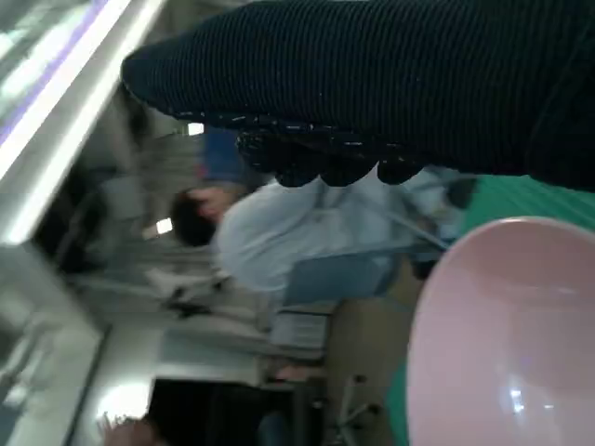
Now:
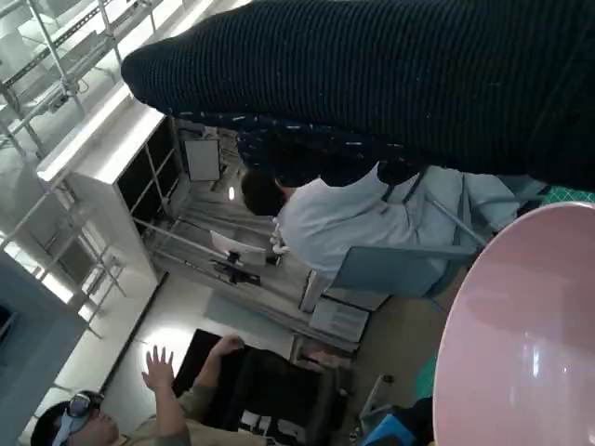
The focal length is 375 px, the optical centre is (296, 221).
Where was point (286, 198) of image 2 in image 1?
[216, 223]
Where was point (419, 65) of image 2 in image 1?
on the gripper
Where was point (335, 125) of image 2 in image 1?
on the gripper
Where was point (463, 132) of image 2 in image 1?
on the gripper
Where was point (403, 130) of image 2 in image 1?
on the gripper
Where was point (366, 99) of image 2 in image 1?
on the gripper
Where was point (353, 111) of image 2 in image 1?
on the gripper
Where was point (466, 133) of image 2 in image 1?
on the gripper
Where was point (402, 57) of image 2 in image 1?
on the gripper
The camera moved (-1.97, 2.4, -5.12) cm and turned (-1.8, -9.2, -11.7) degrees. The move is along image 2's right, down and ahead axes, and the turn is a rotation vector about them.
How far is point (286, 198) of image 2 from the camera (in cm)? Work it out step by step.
Same point in image 1: (216, 223)
Lens distortion: small
With the camera's turn undone = (216, 223) rotated by (1.8, 9.2, 11.7) degrees = (279, 201)
Parallax in x = 279 − 286 = -7 px, too small to triangulate
Depth by eye ≈ 125.3 cm
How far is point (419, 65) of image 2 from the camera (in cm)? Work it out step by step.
Same point in image 1: it moves with the camera, so can't triangulate
Depth by eye ≈ 7.0 cm
